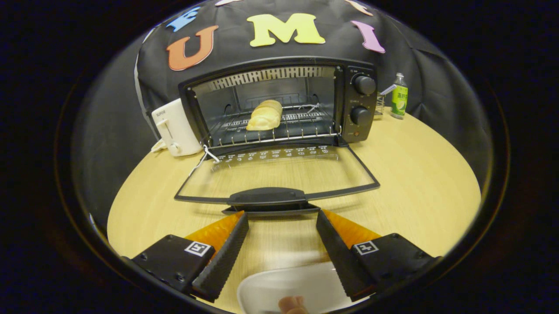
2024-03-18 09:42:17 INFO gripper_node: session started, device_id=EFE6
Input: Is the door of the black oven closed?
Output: No, the oven door is open.
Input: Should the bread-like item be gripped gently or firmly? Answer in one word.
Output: Gently
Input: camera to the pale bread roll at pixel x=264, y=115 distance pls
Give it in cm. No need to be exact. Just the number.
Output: 19
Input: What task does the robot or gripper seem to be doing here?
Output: It seems to be moving food between a white plate or tray and a toaster oven.
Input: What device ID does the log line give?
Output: EFE6
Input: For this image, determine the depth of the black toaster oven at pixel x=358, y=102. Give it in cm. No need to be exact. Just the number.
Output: 19
